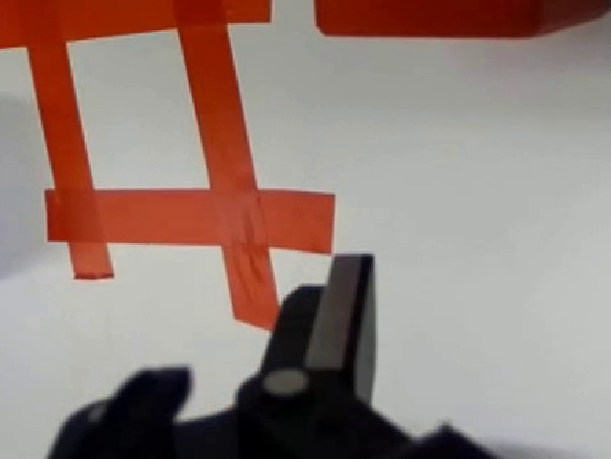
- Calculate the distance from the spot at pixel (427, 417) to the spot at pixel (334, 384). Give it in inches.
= 6.2
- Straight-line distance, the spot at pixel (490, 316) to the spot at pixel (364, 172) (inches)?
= 2.0
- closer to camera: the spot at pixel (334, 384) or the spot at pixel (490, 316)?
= spot at pixel (334, 384)
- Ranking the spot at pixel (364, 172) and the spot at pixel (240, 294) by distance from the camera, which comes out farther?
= spot at pixel (240, 294)
